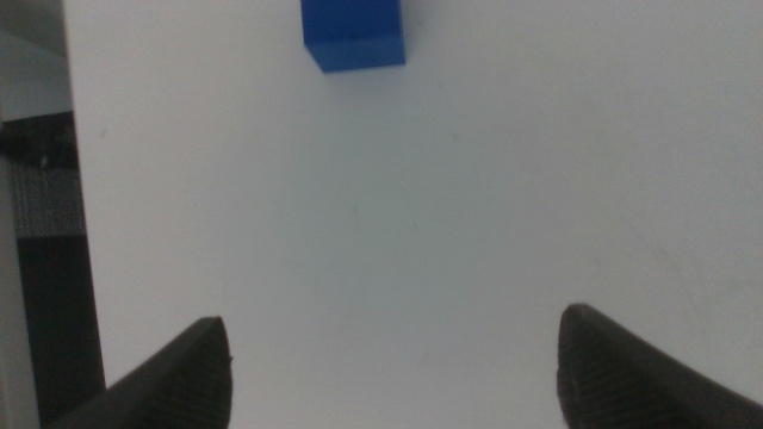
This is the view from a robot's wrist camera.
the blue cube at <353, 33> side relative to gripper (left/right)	Left.
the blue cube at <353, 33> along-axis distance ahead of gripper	19.1 cm.
